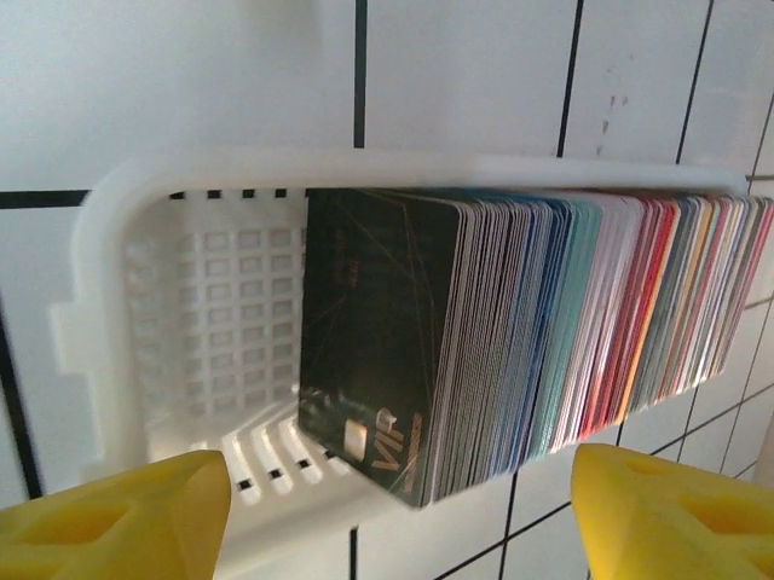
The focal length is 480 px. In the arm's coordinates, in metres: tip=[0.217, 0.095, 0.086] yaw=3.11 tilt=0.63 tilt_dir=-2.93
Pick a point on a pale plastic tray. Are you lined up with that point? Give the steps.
Pale plastic tray: at (178, 326)
Where the gripper would land if lowered vertically: (258, 344)
Offset right in the image ≈ -0.023 m
Offset up in the image ≈ 0.011 m
Image right, in the arm's axes = (cos(yaw), sin(yaw)) = (cos(3.11), sin(3.11)) = (-1.000, 0.032)
Image up, in the arm's axes = (-sin(yaw), cos(yaw)) = (-0.032, -1.000)
Move = offset right × image right + offset up × image up = -0.023 × (-1.000, 0.032) + 0.011 × (-0.032, -1.000) = (0.023, -0.012) m
Goal = tip + move = (0.217, 0.095) + (0.023, -0.012) = (0.240, 0.083) m
Length of the move = √(0.023² + (-0.012)²) = 0.026 m
Lined up (within 0.02 m)? 0.026 ≥ 0.02, so no
